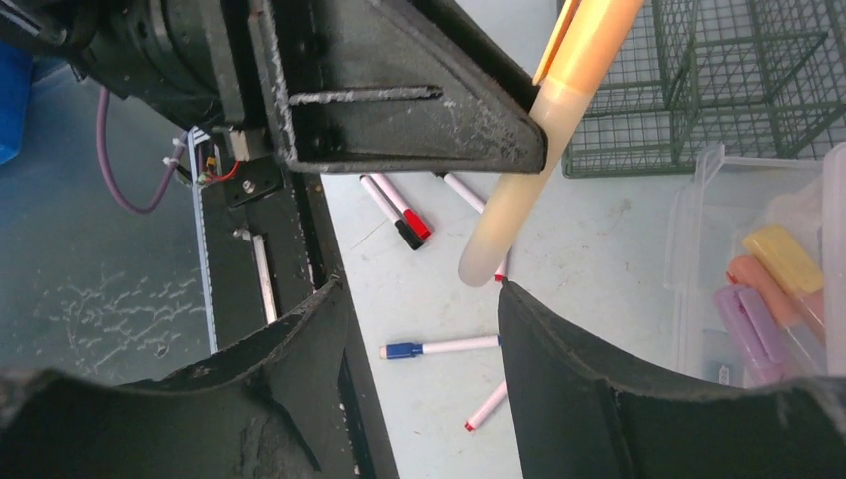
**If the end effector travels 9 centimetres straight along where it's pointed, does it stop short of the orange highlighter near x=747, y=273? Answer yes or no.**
No

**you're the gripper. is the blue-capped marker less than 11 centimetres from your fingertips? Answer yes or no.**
No

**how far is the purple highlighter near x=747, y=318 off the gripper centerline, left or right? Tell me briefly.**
About 18.2 centimetres to the right.

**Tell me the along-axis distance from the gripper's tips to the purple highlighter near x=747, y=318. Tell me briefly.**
Roughly 3.4 centimetres.

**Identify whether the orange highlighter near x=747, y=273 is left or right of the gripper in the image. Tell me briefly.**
Pretty sure it's right.

